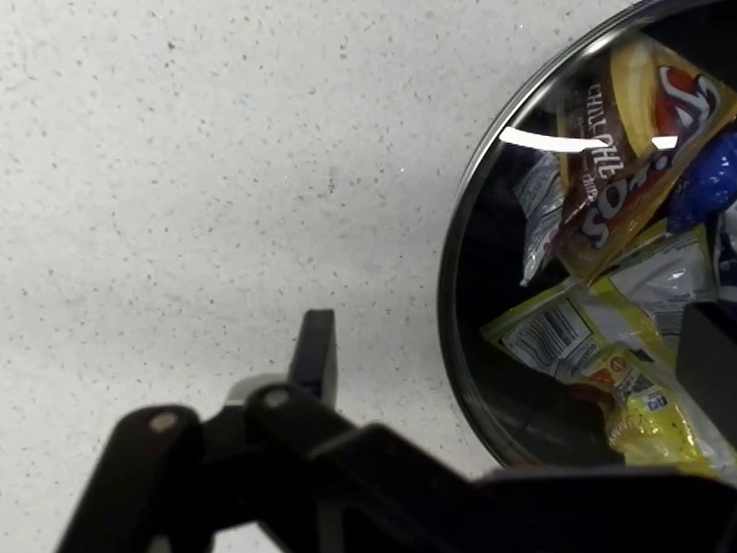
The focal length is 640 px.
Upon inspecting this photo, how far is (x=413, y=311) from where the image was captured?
368 millimetres

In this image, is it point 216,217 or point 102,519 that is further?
point 216,217

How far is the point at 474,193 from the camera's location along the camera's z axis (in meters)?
0.286

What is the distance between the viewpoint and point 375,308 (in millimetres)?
367

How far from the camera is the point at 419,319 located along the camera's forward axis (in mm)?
369

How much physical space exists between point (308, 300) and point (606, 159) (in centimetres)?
17.6

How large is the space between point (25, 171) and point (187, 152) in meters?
0.085

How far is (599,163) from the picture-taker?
305 mm

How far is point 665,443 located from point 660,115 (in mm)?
156

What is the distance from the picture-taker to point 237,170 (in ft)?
1.107

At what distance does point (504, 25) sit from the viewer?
1.018ft

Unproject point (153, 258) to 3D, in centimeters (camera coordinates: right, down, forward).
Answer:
(-11.8, -1.0, 35.6)

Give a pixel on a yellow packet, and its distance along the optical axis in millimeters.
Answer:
(645, 424), 308 millimeters

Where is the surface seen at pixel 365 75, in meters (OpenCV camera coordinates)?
(-0.001, -0.101, 0.319)

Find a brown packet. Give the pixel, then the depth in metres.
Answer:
(635,161), 0.301 metres

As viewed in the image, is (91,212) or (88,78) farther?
(91,212)

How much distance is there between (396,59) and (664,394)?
210mm

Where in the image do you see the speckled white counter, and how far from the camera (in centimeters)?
(85, 171), 33.8 centimeters

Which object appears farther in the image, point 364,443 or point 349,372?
point 349,372

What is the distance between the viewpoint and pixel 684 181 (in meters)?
0.314
